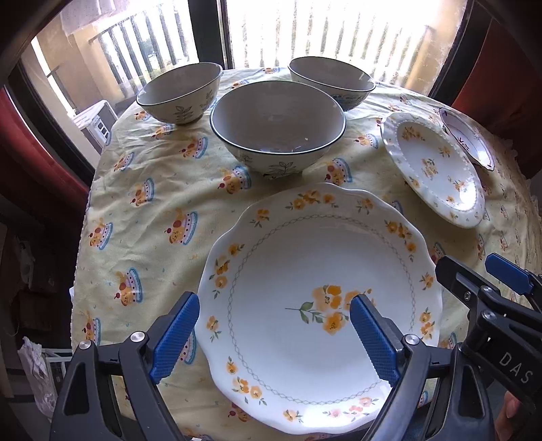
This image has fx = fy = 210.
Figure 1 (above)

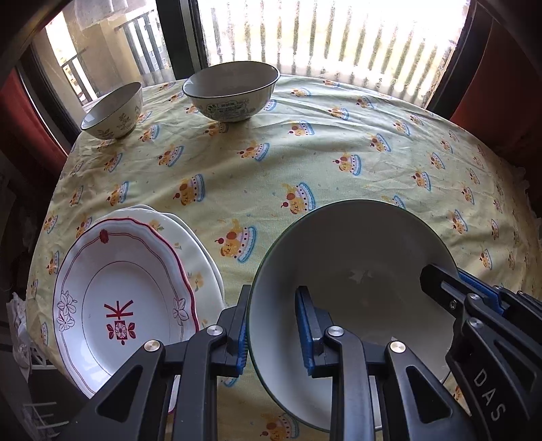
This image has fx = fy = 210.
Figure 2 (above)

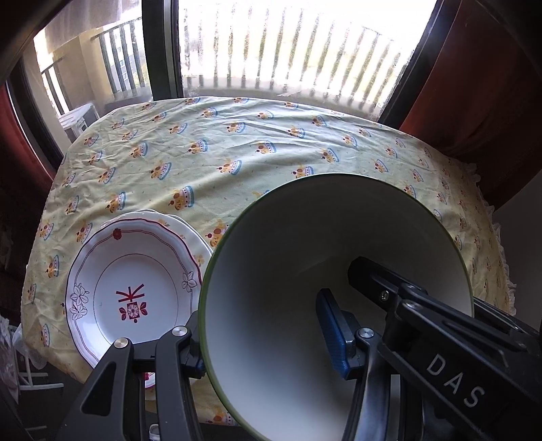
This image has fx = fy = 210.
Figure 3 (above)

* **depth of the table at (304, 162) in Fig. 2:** 23.3 cm
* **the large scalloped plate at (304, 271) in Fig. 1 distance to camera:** 18.3 cm
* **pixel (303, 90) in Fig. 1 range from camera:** 18.9 cm
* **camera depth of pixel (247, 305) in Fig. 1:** 16.4 cm
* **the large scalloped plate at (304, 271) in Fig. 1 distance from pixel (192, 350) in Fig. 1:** 12.6 cm
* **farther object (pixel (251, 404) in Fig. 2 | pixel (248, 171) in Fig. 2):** Pixel (248, 171) in Fig. 2
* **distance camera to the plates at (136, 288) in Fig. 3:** 18.8 cm
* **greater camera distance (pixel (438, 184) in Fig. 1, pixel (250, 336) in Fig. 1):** Pixel (438, 184) in Fig. 1
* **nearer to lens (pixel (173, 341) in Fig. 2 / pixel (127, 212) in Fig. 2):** Pixel (173, 341) in Fig. 2
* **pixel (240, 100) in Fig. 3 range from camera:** 40.0 cm
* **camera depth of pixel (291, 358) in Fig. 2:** 9.4 cm
